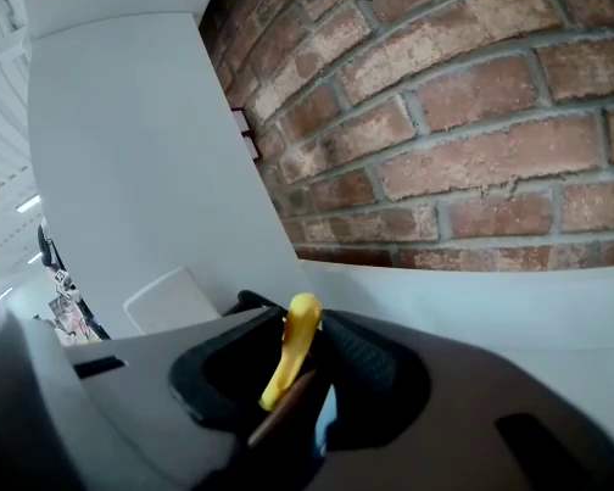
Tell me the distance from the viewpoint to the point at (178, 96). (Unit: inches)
Approx. 5.4 in.
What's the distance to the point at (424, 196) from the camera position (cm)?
Approx. 17.8 cm.
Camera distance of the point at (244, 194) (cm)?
Approx. 20.0 cm.
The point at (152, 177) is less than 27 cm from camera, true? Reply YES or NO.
YES.
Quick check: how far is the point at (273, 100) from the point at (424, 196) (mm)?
Approx. 252 mm.
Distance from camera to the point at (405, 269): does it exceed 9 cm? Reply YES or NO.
YES.
